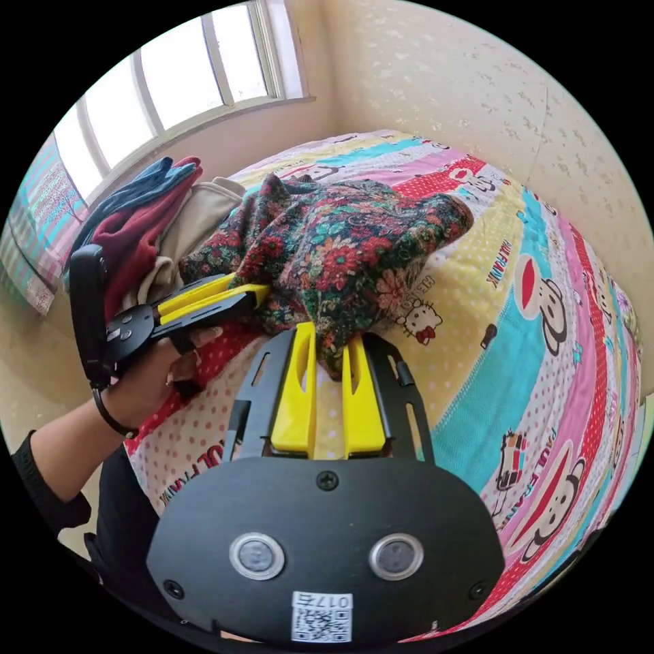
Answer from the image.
(1) how far is pixel column 372, row 176 from pixel column 466, row 333 in real life
In inches, please. Round it.
Solution: about 18 inches
(2) Let me know the depth of pixel column 466, row 333. In inches, please. Round it.
Solution: about 8 inches
(3) Depth comparison between pixel column 481, row 302 and pixel column 315, row 490: which is farther?
Solution: pixel column 481, row 302
(4) I'd like to know the distance between pixel column 481, row 302 and pixel column 447, row 284. In inches, please. Round it.
Solution: about 2 inches
(5) distance from camera to pixel column 170, row 403 in inches? Round it.
Solution: about 7 inches
(6) Does pixel column 447, row 284 lie beyond 20 inches of the camera? Yes or no?
Solution: no
(7) quick q: pixel column 417, row 359 under 10 inches from the cam? Yes or no?
Solution: yes
